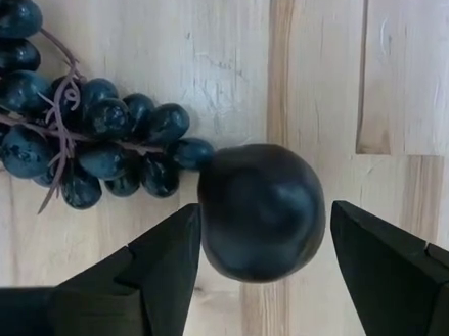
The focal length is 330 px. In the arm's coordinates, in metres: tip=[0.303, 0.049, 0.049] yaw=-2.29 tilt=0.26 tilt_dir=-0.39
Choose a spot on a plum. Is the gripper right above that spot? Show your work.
Plum: pixel (263, 213)
Where the gripper would land: (273, 212)
Gap right in the image ≈ -0.004 m
Gap up in the image ≈ 0.000 m
Image right, in the arm's axes = (cos(yaw), sin(yaw)) = (cos(-2.29), sin(-2.29)) = (-0.659, -0.752)
Image up, in the arm's axes = (-sin(yaw), cos(yaw)) = (0.752, -0.659)
Move = gap right × image right + gap up × image up = -0.004 × (-0.659, -0.752) + 0.000 × (0.752, -0.659) = (0.003, 0.003) m
Goal = tip + move = (0.303, 0.049) + (0.003, 0.003) = (0.306, 0.052) m
Distance to move = √(0.003² + 0.003²) = 0.004 m
Lined up (within 0.02 m)? 0.004 < 0.02, so yes
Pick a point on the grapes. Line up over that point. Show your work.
Grapes: pixel (37, 138)
Where the gripper would land: (273, 212)
Gap right in the image ≈ -0.094 m
Gap up in the image ≈ 0.025 m
Image right, in the arm's axes = (cos(yaw), sin(yaw)) = (cos(-2.29), sin(-2.29)) = (-0.659, -0.752)
Image up, in the arm's axes = (-sin(yaw), cos(yaw)) = (0.752, -0.659)
Move = gap right × image right + gap up × image up = -0.094 × (-0.659, -0.752) + 0.025 × (0.752, -0.659) = (0.081, 0.054) m
Goal = tip + move = (0.303, 0.049) + (0.081, 0.054) = (0.384, 0.103) m
Distance to move = √(0.081² + 0.054²) = 0.097 m
Lined up already (within 0.02 m)? 0.097 ≥ 0.02, so no
